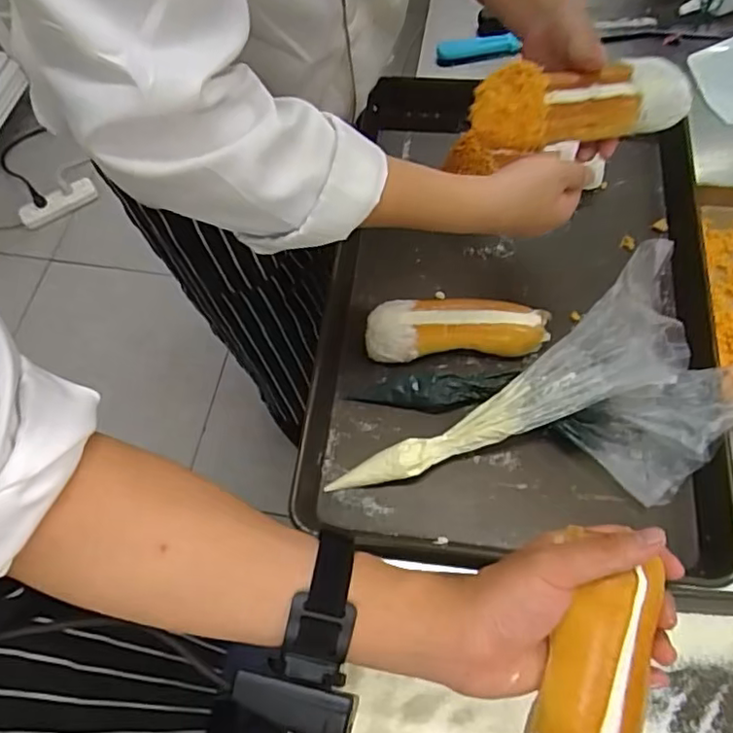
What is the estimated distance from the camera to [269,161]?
41.3 cm

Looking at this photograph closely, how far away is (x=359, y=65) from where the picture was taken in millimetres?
613

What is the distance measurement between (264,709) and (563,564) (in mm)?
184

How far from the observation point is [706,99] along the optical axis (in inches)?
30.72

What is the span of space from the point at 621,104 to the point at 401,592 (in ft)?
1.469

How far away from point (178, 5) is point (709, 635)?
2.048 ft

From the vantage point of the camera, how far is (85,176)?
2.080m

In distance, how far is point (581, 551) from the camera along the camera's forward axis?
1.074 ft

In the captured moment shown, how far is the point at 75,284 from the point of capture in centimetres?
188.9

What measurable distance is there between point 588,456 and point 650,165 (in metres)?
0.382

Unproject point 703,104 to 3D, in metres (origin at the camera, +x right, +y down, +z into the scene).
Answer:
(0.432, -0.336, 0.784)

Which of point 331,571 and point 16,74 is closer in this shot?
point 331,571

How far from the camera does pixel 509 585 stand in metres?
0.331

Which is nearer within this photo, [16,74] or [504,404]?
[504,404]

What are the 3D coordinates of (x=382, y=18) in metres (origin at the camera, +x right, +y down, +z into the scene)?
(0.016, -0.343, 0.604)

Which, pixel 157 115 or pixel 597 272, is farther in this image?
pixel 597 272

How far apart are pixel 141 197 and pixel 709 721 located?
62.0cm

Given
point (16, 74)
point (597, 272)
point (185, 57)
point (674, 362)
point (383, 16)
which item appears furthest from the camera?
point (16, 74)

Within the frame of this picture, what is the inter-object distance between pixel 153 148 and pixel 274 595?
0.285 m

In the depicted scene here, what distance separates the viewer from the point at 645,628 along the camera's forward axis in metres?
0.340

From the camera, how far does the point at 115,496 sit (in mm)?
328

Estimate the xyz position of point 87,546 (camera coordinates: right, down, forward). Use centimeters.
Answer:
(-14.8, 9.5, 32.3)

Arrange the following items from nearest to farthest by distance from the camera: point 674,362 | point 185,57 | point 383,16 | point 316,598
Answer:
point 316,598
point 185,57
point 674,362
point 383,16
